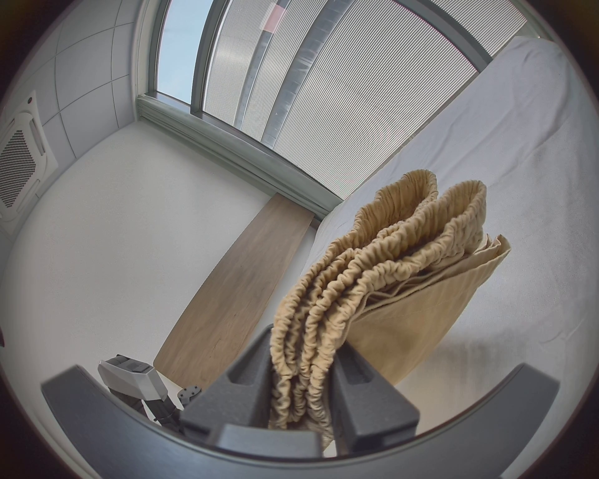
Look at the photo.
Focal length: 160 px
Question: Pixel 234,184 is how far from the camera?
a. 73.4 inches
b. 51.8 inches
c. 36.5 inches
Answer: b

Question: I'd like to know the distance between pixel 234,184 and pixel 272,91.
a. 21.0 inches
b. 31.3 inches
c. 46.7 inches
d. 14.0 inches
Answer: b

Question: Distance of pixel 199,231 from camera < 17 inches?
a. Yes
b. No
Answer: b

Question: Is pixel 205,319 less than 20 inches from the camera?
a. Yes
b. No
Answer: b

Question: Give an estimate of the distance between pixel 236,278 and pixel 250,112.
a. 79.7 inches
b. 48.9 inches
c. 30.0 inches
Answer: b

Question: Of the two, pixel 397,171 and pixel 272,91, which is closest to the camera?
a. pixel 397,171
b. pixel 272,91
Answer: a

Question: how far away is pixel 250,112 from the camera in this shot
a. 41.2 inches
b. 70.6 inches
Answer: a

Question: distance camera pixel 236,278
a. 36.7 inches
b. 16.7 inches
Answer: a

